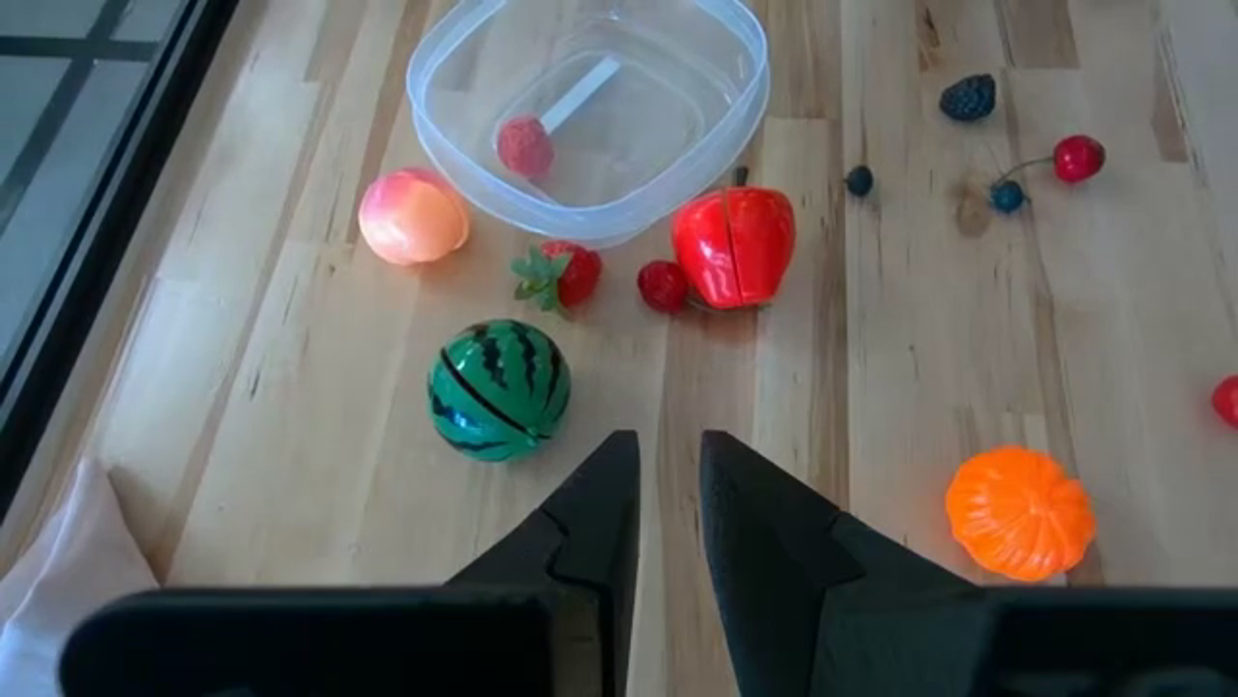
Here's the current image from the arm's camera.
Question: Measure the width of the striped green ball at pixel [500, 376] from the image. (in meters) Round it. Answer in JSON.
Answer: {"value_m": 0.06}

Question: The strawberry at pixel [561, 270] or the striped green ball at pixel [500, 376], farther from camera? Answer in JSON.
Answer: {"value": "strawberry"}

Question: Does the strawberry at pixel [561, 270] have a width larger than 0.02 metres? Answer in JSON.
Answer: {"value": true}

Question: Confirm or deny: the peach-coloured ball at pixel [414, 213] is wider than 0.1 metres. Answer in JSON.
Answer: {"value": false}

